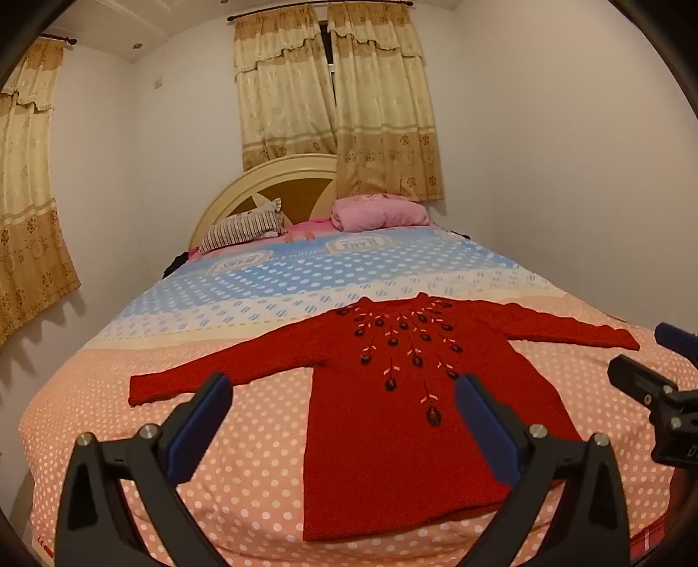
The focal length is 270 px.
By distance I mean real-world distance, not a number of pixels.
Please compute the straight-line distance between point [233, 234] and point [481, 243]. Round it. 202 cm
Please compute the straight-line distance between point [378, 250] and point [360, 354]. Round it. 71 cm
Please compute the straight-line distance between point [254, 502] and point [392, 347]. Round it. 35 cm
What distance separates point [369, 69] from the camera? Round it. 149 cm
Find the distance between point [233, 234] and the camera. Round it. 166 cm
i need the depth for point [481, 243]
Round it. 211 cm
